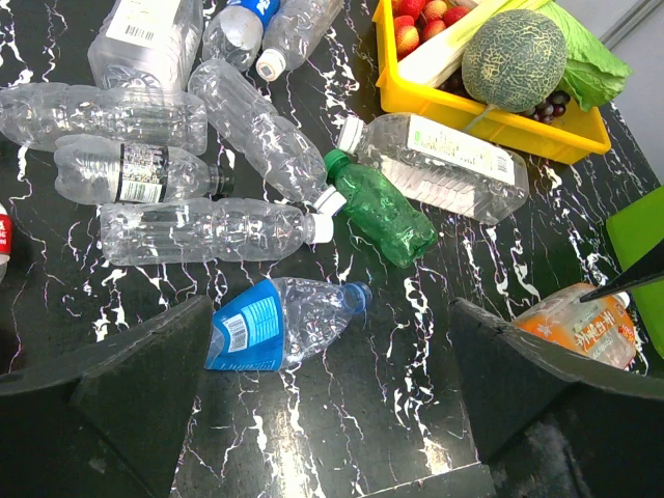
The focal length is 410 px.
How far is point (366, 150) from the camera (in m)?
0.467
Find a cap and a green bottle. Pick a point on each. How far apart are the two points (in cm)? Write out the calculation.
Cap: pixel (271, 64), depth ≈ 48.2 cm
Green bottle: pixel (379, 208), depth ≈ 43.6 cm
Gap in the image plane ≈ 21.6 cm
Depth gap = 48.2 - 43.6 = 4.6 cm
Straight-line distance = √(gap in the image plane² + depth gap²) = √(21.6² + 4.6²) = 22.1 cm
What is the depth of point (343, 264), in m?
0.451
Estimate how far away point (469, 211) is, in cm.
51.3
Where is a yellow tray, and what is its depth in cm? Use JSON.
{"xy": [577, 134], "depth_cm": 64.1}
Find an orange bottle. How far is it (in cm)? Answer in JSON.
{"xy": [596, 329], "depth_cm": 42.5}
